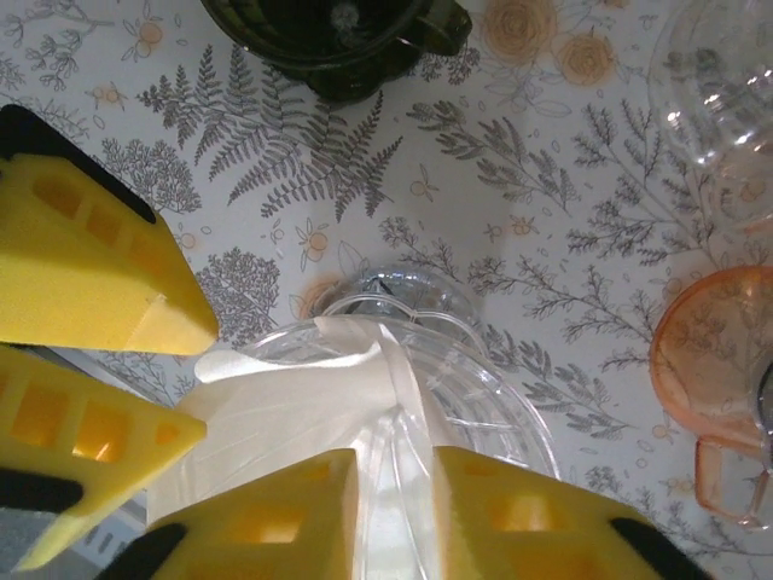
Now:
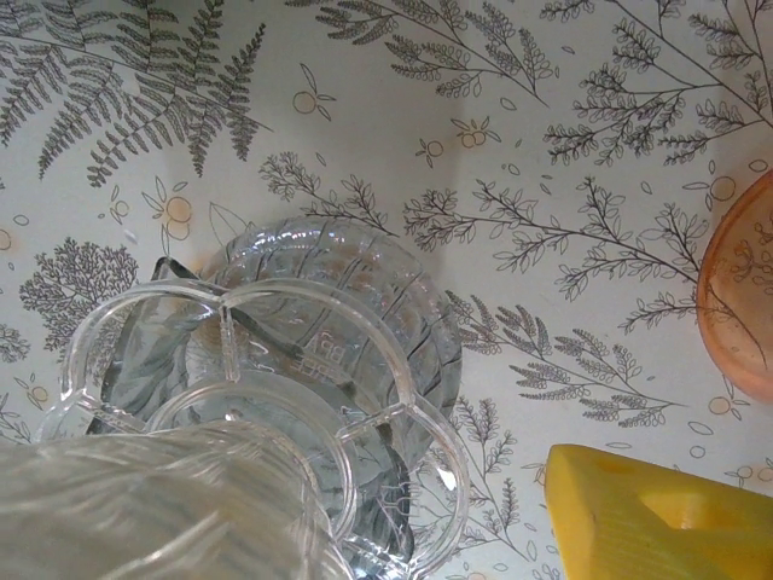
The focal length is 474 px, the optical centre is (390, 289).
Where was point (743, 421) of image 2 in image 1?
[674, 444]
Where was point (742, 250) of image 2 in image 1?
[681, 327]
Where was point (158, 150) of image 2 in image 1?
[314, 201]
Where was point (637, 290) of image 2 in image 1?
[613, 343]
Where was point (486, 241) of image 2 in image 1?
[519, 295]
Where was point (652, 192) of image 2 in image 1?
[630, 281]
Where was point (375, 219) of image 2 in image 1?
[449, 269]
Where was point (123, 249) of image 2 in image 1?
[272, 261]
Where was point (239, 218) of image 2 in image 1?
[359, 253]
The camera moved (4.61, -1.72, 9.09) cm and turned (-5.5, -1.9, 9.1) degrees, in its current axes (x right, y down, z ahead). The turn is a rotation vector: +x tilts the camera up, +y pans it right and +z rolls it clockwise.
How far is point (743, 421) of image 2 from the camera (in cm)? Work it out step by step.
Same point in image 1: (674, 444)
Lens distortion: small
With the camera's turn undone = (674, 444) rotated by (5.5, 1.9, -9.1) degrees = (707, 350)
Parallax in y = 350 - 421 = -71 px
Pixels from centre = 350 - 289 = 61 px
Depth = (focal length * move down - pixels from centre * move ahead) / parallax = (474 * (-1.72) - 61 * 9.09) / (-71) = (-815.28 - 554.49) / (-71) = -1369.77 / (-71) = 19.3 cm
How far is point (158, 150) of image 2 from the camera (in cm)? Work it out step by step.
Same point in image 1: (314, 201)
Lens distortion: small
With the camera's turn undone = (314, 201) rotated by (5.5, 1.9, -9.1) degrees = (312, 166)
Parallax in x = 312 - 158 = 154 px
Pixels from centre = 312 - 390 = -78 px
Depth = (focal length * move right - pixels from centre * move ahead) / parallax = (474 * 4.61 - (-78) * 9.09) / 154 = (2185.14 - (-709.02)) / 154 = 2894.16 / 154 = 18.8 cm
